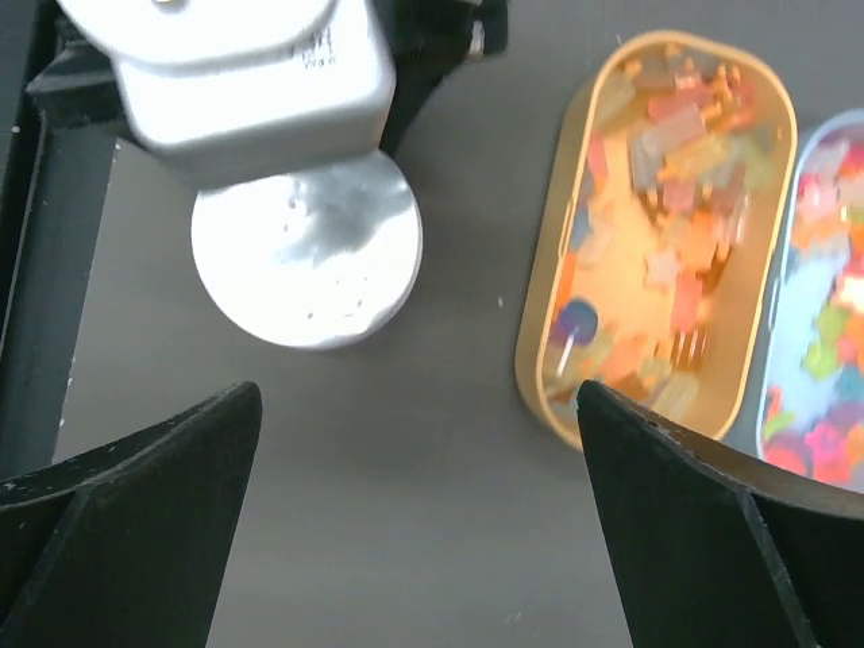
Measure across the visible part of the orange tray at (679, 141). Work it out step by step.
Physical size ~ 10.7 cm
Edge pixels: (543, 221), (767, 270)
Size in the image = sqrt((767 - 543)**2 + (270 - 221)**2) = 229 px
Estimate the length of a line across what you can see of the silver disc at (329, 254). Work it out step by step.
Physical size ~ 7.9 cm
Edge pixels: (204, 284), (420, 234)
Size in the image = sqrt((420 - 204)**2 + (284 - 234)**2) = 222 px
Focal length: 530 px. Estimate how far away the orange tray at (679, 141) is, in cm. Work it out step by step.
Depth = focal length * physical size / size in the image = 530 * 10.7 / 229 = 24.8 cm
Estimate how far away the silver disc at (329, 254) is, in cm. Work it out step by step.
Depth = focal length * physical size / size in the image = 530 * 7.9 / 222 = 18.9 cm
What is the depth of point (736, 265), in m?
0.259
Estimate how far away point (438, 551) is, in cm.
27.3
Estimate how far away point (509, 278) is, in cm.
27.0
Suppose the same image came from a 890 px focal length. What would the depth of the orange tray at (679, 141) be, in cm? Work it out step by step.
Depth = focal length * physical size / size in the image = 890 * 10.7 / 229 = 41.6 cm
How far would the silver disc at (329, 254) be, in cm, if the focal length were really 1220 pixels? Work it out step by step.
Depth = focal length * physical size / size in the image = 1220 * 7.9 / 222 = 43.4 cm
